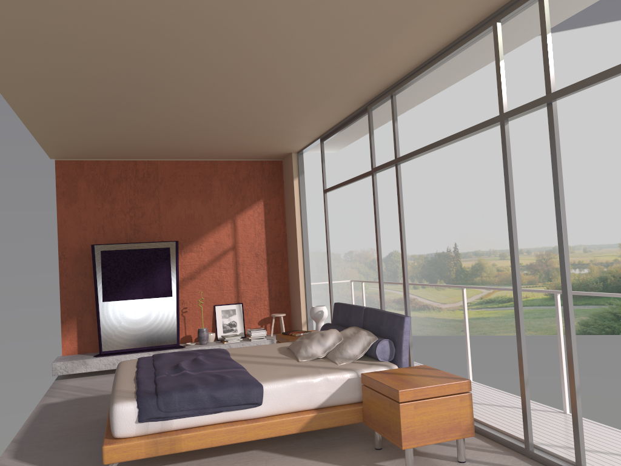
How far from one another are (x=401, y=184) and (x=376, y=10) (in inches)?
81.9

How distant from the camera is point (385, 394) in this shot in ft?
12.3

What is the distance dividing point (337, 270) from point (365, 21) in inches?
881

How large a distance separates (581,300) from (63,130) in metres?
21.5

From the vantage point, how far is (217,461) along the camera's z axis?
13.2 feet

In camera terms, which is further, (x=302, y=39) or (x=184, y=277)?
(x=184, y=277)

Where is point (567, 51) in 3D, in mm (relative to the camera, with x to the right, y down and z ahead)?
(10778, -7604, 22515)

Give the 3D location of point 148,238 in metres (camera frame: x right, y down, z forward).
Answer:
(-2.50, 0.09, 8.29)

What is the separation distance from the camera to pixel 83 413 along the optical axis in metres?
5.61

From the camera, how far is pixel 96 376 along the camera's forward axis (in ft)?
24.7

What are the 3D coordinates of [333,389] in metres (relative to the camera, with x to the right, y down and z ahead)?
(0.18, 1.22, 4.17)

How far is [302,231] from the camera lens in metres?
8.44

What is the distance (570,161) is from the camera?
73.5ft

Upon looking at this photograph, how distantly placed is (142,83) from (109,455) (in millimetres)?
3155

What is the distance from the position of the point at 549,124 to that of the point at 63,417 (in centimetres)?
523

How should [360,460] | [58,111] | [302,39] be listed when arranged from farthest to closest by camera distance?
[58,111]
[302,39]
[360,460]

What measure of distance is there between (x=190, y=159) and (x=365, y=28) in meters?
5.13

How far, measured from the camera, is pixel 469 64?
194 inches

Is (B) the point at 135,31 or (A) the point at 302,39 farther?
(A) the point at 302,39

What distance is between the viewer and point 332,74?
4.99 metres

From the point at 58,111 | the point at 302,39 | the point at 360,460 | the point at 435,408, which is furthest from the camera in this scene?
the point at 58,111

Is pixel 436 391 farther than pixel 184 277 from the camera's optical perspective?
No

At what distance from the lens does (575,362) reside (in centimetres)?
337
